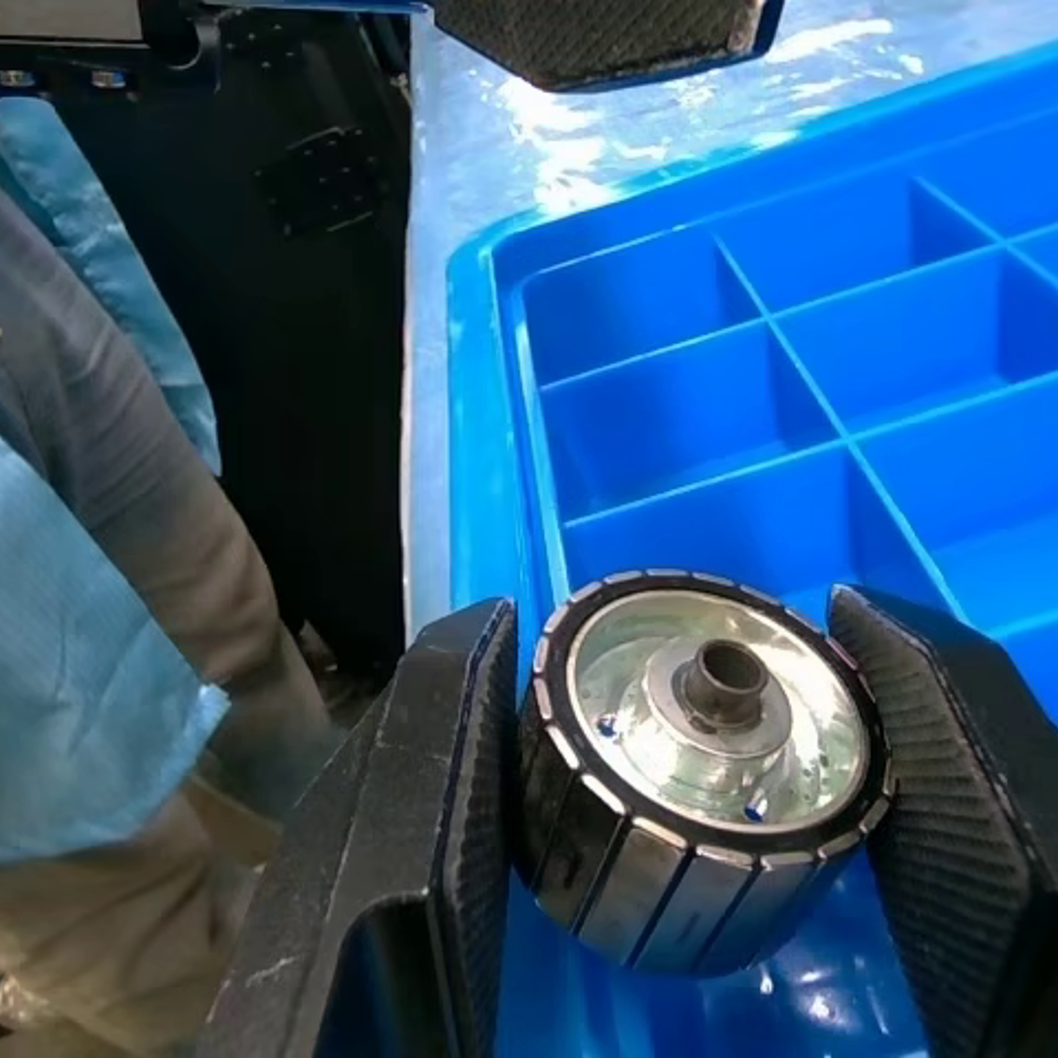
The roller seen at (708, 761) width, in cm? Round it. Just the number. 3
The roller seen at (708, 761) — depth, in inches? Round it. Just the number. 3
